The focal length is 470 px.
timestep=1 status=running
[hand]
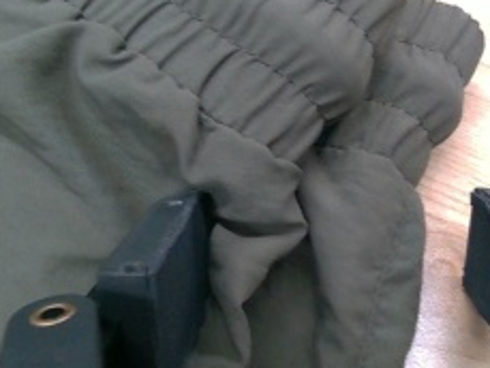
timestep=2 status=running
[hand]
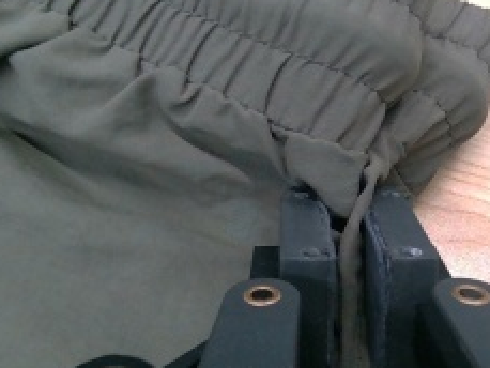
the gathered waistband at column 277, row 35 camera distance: 9.8 centimeters
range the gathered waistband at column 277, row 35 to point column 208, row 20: 2.0 centimeters
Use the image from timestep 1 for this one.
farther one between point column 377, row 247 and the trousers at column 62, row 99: the trousers at column 62, row 99
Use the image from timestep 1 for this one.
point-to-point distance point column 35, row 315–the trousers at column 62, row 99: 5.8 centimeters
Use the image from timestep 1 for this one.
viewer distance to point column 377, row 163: 9.1 centimeters
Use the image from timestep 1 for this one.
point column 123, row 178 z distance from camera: 10.6 centimeters
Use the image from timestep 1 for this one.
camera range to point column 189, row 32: 9.5 centimeters
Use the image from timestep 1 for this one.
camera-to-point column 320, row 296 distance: 8.6 centimeters
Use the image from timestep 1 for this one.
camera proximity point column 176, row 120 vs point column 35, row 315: point column 35, row 315
